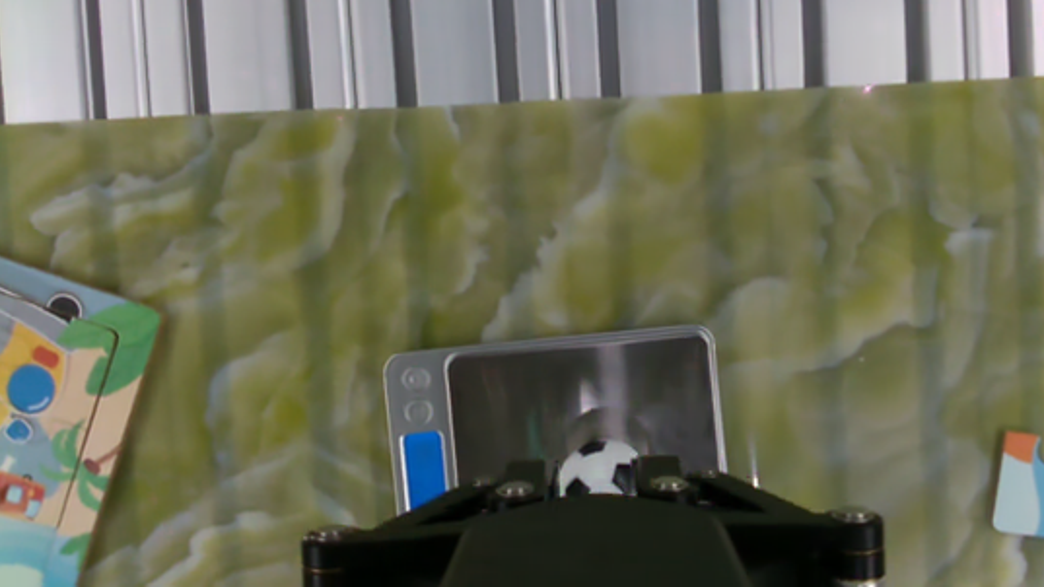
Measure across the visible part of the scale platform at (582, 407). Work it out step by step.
Actual size ≈ 12.7 cm
Endpoints: (390, 433), (718, 390)
Size in pixels = √((718 − 390)² + (433 − 390)²) = 331 px
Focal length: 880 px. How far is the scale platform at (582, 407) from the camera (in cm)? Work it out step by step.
Distance from the camera = focal length × actual size ÷ size in pixels = 880 × 12.7 ÷ 331 = 33.8 cm
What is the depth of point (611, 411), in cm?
33.5
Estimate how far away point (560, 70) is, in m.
0.344
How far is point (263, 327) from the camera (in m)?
0.345
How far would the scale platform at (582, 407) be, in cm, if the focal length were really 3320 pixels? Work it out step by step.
Distance from the camera = focal length × actual size ÷ size in pixels = 3320 × 12.7 ÷ 331 = 127.4 cm
